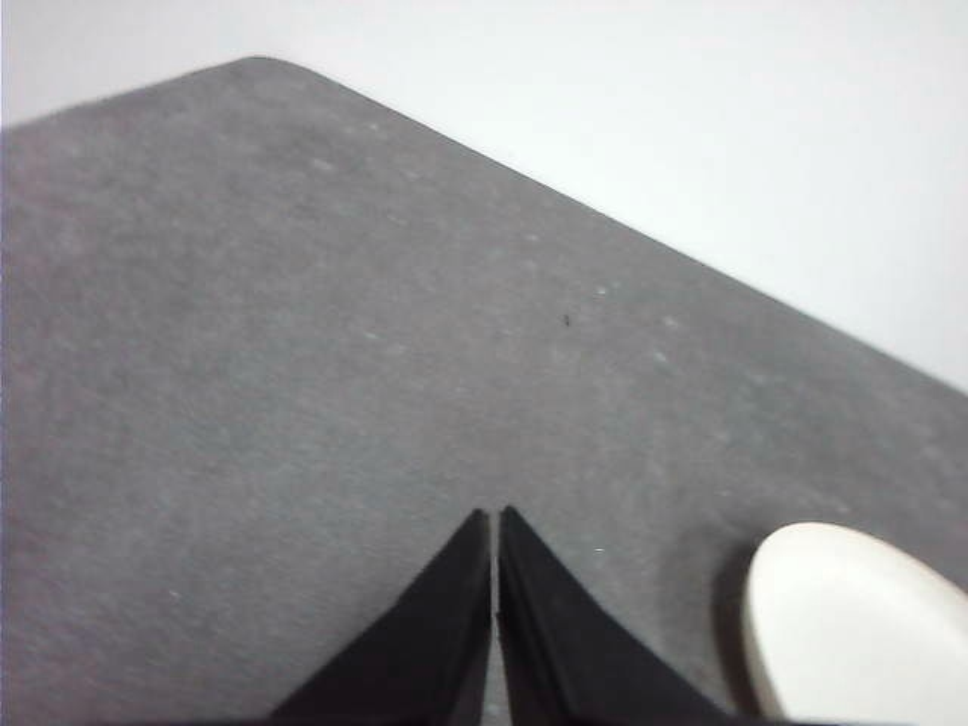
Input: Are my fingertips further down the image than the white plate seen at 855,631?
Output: no
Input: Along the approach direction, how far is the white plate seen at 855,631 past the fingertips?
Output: 168 millimeters
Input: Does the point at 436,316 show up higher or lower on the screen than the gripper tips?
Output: higher
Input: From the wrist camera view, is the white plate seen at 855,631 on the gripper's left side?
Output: no
